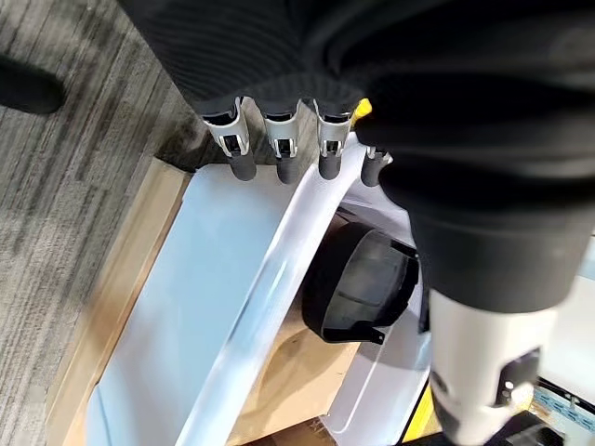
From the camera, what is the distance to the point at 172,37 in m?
0.06

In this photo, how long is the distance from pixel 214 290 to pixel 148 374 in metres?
0.15

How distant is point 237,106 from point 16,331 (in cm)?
68.0

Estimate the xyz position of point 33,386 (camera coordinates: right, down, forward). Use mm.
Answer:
(-529, 287, 565)

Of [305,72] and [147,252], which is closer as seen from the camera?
[305,72]

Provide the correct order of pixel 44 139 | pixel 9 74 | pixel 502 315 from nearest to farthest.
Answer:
pixel 502 315 → pixel 9 74 → pixel 44 139

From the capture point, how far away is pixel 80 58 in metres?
0.47

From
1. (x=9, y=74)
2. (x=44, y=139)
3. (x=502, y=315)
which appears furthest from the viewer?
(x=44, y=139)

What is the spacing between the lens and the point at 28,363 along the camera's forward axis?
54.9 centimetres

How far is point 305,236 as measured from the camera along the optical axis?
0.19 metres

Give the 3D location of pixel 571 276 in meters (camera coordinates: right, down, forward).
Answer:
(0.053, 0.007, 0.057)

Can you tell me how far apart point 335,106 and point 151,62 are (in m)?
0.58

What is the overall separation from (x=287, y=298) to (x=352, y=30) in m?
0.16

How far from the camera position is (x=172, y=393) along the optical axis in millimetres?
292

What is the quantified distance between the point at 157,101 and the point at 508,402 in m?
0.66

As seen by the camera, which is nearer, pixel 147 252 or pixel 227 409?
pixel 227 409

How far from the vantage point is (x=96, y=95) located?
49.8 cm

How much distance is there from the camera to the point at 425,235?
0.07 metres

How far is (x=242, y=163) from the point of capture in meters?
0.15

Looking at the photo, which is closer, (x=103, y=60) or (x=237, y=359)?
(x=237, y=359)

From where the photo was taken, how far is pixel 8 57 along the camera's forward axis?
424 mm

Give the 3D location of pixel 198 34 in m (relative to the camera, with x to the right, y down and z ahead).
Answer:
(-0.022, -0.043, 0.062)

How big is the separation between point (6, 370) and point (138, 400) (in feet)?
1.34
